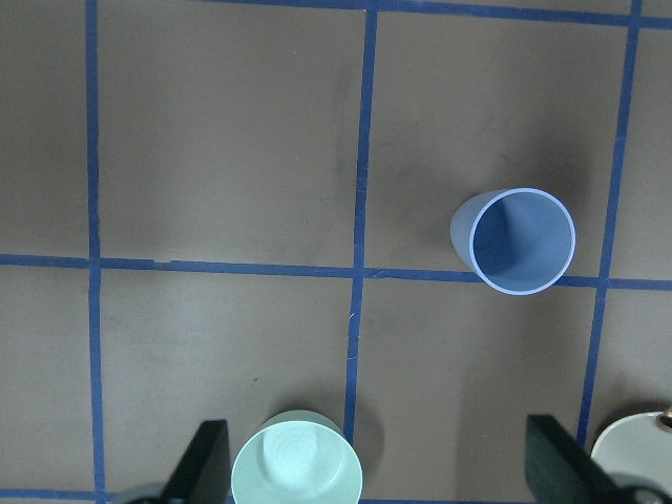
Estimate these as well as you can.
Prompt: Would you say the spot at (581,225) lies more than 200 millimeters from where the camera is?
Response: Yes

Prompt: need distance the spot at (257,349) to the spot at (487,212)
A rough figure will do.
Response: 25 centimeters

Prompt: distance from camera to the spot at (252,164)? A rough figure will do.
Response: 44 centimeters

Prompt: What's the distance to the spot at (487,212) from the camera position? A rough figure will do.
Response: 45 centimeters

